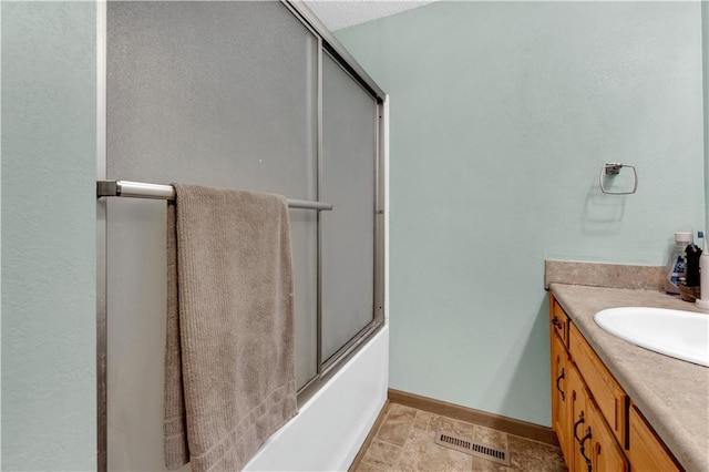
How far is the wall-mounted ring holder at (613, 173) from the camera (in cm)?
142.8
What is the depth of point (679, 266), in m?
1.31
